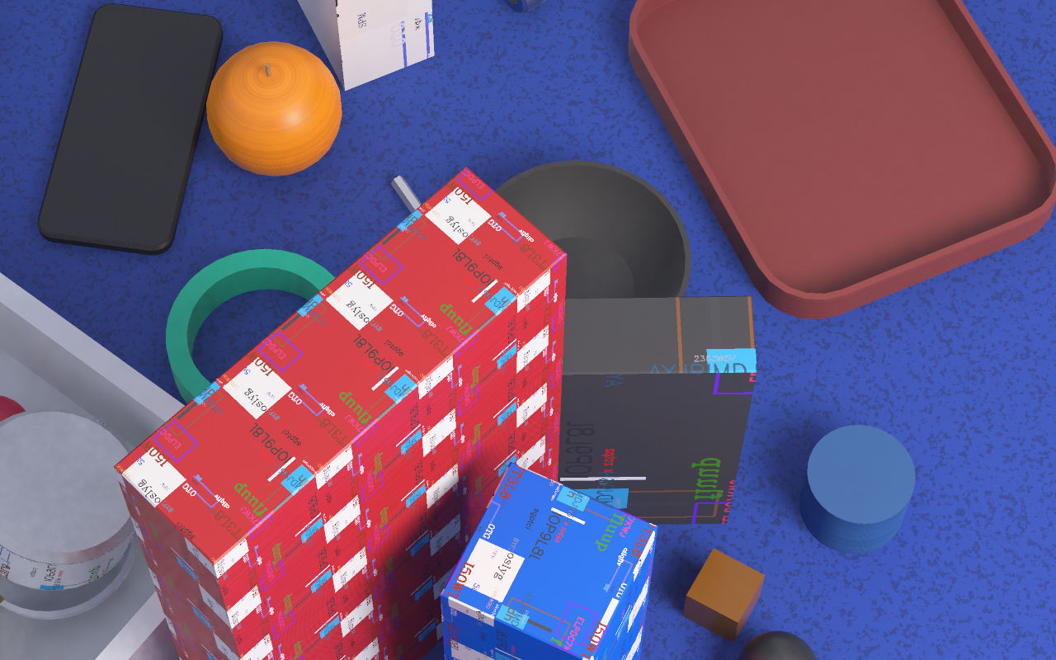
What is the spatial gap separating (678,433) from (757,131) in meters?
0.261

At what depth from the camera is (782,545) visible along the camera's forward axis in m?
1.255

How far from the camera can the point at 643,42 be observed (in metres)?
1.390

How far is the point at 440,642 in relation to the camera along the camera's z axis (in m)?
1.230

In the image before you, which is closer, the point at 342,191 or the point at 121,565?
the point at 121,565

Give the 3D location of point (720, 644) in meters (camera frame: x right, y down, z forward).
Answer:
(0.095, 0.155, 1.231)

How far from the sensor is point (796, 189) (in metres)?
1.347

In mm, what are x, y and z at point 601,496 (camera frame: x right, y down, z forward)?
(36, 82, 1226)

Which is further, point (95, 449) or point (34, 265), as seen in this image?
point (34, 265)

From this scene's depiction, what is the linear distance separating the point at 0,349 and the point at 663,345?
0.385 meters

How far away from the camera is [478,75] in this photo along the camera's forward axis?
4.537 feet

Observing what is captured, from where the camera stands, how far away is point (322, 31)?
53.87 inches

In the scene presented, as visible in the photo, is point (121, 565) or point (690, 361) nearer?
point (690, 361)

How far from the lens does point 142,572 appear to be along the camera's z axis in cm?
124.3

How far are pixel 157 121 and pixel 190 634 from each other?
37.5 cm

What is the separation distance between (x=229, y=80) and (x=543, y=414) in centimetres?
30.5

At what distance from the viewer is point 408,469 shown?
102.8 cm
